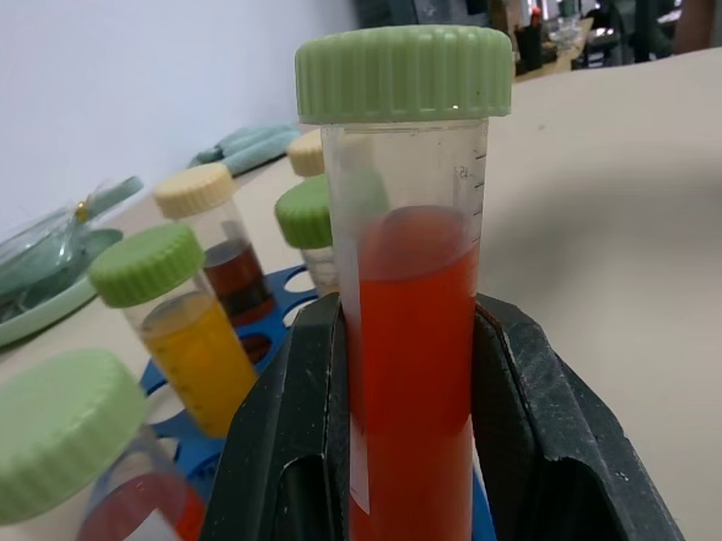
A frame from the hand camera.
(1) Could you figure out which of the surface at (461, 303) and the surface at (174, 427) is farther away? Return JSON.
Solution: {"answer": "surface at (174, 427)"}
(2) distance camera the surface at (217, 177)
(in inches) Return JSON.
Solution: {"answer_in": 7.7}
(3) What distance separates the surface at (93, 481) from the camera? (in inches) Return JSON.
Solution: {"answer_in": 3.2}
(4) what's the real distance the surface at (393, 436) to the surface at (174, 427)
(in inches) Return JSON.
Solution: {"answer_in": 4.9}
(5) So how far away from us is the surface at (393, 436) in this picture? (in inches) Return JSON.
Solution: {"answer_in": 3.3}
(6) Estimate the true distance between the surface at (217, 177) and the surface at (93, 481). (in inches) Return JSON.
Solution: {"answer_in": 5.4}
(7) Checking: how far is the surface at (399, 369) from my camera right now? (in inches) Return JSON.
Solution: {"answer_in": 3.1}
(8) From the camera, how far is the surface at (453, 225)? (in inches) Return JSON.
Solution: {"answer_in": 2.9}
